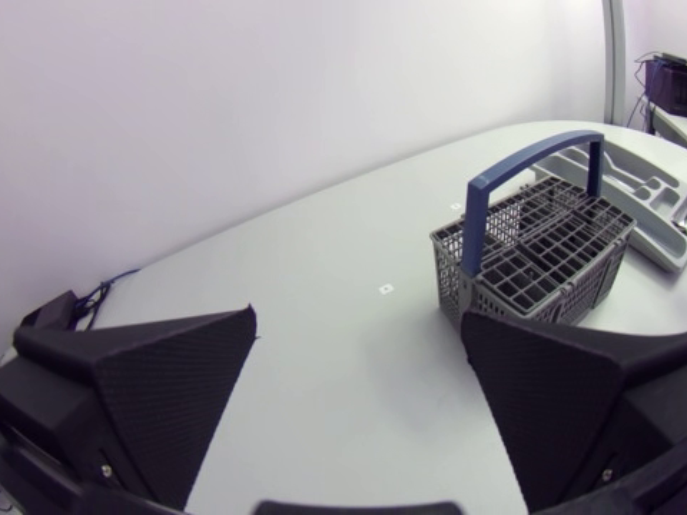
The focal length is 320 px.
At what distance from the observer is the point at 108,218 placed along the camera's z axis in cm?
59.9

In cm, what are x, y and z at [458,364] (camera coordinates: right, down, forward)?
(12.9, 12.3, 33.9)

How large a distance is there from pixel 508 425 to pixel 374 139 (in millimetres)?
751

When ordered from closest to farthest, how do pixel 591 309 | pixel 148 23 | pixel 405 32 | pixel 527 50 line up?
pixel 591 309
pixel 148 23
pixel 405 32
pixel 527 50

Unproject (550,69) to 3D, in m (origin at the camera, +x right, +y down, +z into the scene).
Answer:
(0.708, -0.635, 0.806)

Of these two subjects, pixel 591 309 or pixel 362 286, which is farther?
pixel 362 286

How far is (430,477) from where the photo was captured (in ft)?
0.822

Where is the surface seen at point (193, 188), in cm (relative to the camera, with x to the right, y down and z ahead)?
(-33.1, -14.8, 65.1)

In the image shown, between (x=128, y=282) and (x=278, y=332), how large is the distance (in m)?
0.474

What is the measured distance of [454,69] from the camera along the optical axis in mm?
708

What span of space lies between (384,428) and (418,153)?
0.704m

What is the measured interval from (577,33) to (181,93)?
52.19 inches

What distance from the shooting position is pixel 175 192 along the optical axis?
638 mm

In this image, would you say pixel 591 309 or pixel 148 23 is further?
pixel 148 23

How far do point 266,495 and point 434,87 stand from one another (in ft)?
2.878

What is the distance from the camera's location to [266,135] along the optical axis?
651 millimetres

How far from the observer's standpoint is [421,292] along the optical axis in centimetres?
44.0

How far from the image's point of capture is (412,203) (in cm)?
61.7

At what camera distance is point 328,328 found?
0.432 m

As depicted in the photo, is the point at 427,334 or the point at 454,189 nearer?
the point at 427,334

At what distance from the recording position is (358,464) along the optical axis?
0.279 m

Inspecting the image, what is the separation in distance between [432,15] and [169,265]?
86.5cm

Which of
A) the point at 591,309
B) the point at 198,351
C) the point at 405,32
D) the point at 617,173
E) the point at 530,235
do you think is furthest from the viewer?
the point at 405,32
